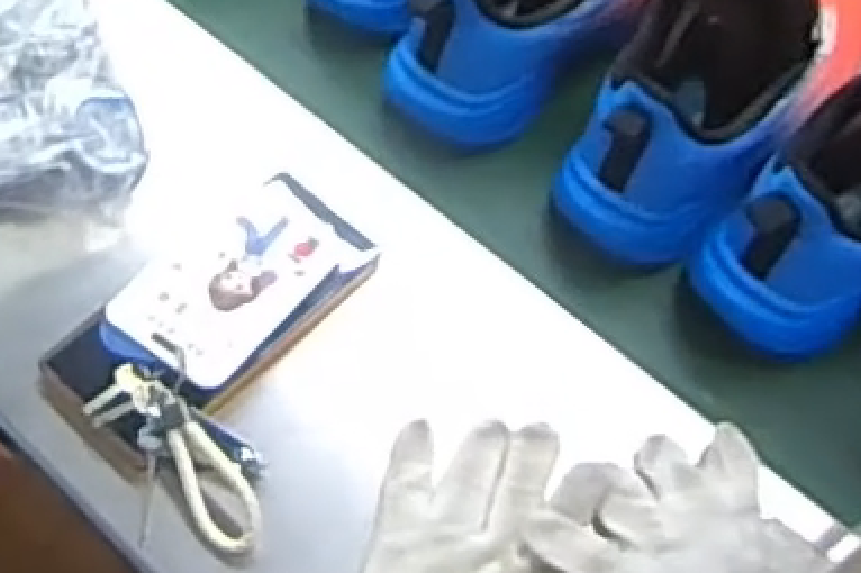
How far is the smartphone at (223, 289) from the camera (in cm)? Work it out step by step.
Opposite edges: (126, 360), (317, 195)
Actual size across the view ≈ 12.1 cm
Size in the image = √((317 − 126)² + (360 − 195)²) = 252 px
Focal length ≈ 1270 px
Depth = focal length × actual size / size in the image = 1270 × 12.1 / 252 = 61.0 cm
